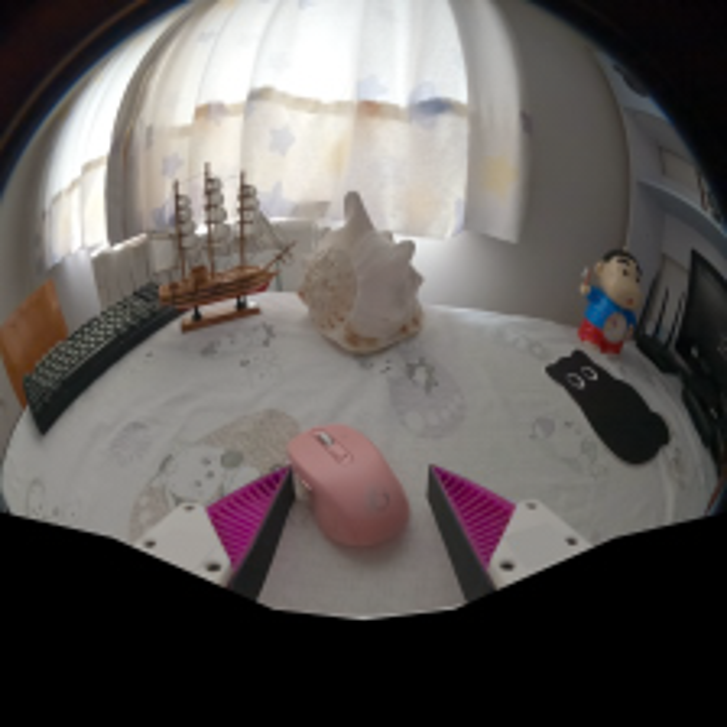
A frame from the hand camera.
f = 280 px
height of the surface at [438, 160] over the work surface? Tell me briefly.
Its height is 27.7cm.
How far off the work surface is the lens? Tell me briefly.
It's 19.4cm up.
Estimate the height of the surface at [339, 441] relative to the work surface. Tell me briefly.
Its height is 3.5cm.
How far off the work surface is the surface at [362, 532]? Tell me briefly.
It's 1.7cm up.
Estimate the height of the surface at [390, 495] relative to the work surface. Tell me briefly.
Its height is 2.9cm.
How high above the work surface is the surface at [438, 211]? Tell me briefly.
It's 16.7cm up.
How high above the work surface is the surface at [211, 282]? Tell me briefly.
It's 6.8cm up.
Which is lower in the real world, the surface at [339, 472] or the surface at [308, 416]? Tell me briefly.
The surface at [308, 416] is lower.
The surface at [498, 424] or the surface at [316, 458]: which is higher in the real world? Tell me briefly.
It's the surface at [316, 458].
